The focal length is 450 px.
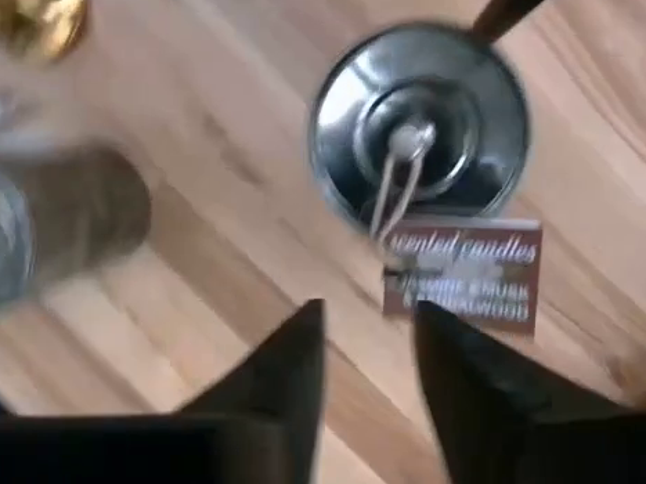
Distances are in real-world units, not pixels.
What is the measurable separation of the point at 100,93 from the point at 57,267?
0.117 metres

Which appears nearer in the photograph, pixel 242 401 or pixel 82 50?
pixel 242 401

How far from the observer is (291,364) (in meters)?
0.071

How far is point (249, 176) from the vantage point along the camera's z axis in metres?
0.258

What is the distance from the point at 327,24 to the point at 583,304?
0.202 metres

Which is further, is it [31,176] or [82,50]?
[82,50]

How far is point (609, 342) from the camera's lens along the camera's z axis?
23.9 cm

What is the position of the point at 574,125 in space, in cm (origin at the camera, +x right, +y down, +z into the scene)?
(12.3, -5.7, 21.5)

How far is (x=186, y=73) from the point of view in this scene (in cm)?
25.3

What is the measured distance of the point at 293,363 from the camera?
0.072 metres

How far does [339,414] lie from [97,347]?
0.171 m

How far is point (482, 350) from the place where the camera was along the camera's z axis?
0.077 m

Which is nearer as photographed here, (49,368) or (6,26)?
(6,26)

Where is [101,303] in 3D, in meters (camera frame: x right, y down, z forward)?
(-0.147, 0.041, 0.299)

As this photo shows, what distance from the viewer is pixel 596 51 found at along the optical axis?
0.674ft

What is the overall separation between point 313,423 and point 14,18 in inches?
11.25

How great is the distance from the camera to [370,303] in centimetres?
26.0
